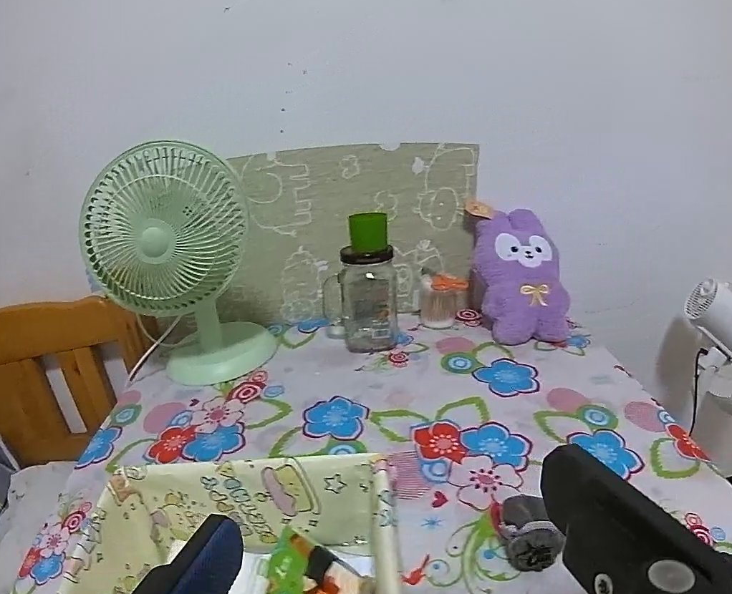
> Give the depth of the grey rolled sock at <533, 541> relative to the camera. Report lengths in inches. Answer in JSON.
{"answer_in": 10.0}
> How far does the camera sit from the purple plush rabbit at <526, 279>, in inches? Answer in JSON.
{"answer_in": 24.0}
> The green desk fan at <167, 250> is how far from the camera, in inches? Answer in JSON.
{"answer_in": 18.2}
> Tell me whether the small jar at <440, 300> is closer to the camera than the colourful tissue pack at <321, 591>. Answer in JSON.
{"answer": false}
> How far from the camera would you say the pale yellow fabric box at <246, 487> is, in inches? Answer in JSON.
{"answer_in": 10.4}
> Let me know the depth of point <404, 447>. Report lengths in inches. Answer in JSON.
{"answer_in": 16.2}
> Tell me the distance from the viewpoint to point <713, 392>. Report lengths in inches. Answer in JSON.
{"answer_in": 25.1}
